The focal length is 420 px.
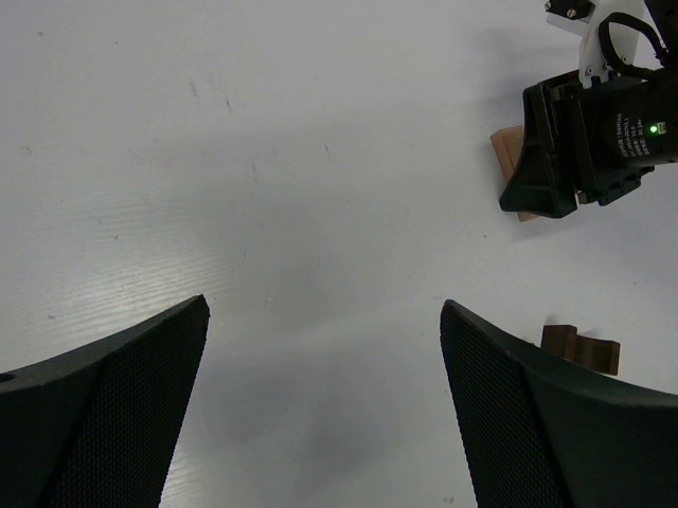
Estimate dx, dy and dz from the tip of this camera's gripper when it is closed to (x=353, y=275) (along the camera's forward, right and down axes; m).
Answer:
(0.184, 0.019, -0.002)

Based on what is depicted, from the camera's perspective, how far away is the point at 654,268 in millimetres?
432

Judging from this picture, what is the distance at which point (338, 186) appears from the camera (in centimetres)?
34.2

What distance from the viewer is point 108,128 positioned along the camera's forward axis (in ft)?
0.975

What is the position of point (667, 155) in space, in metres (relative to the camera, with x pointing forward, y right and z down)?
(0.257, 0.207, -0.064)

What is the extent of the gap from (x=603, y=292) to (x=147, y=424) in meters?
0.434

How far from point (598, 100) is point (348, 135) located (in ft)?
0.604

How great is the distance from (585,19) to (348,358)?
0.960ft

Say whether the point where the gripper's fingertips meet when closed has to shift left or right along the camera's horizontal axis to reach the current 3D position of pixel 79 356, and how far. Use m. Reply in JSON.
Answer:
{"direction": "left", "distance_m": 0.051}

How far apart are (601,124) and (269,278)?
259 millimetres

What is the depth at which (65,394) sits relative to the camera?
73mm

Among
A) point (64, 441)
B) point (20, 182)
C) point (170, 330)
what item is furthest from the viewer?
point (20, 182)

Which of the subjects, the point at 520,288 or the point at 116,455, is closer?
the point at 116,455

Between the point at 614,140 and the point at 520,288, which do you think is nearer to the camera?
the point at 614,140

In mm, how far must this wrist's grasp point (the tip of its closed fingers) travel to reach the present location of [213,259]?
177

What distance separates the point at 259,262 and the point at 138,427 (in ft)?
0.711

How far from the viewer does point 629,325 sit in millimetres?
410

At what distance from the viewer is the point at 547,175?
0.315 meters

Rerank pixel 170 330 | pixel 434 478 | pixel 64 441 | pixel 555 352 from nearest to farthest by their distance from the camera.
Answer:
pixel 64 441 → pixel 170 330 → pixel 434 478 → pixel 555 352

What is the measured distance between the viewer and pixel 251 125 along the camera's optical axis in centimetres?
32.9

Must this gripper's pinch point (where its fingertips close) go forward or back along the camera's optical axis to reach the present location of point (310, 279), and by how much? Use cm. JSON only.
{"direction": "forward", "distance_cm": 17.3}

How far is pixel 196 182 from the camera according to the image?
310mm

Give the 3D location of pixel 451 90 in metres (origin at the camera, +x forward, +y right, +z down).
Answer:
(0.393, 0.109, -0.159)

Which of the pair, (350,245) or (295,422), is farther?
(350,245)

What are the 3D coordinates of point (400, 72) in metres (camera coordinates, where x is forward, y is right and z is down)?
(0.380, 0.058, -0.170)

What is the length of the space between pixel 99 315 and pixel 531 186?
0.340 meters

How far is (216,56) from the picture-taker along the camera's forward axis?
330mm
